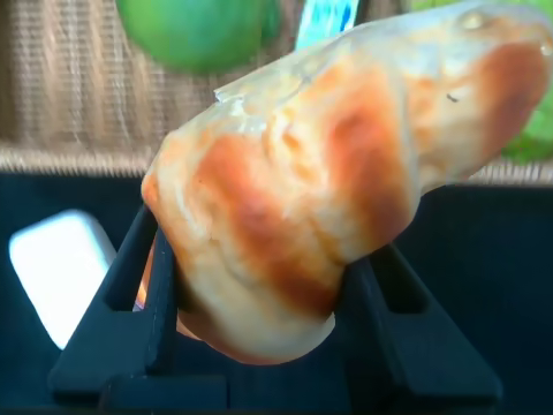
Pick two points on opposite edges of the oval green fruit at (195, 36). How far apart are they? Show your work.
Physical size: about 7.3 cm
Endpoints: (129, 36), (274, 36)
Apparent size = 274 - 129 = 145 px
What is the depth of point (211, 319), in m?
0.10
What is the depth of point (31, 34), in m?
0.23
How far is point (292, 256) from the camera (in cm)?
9.0
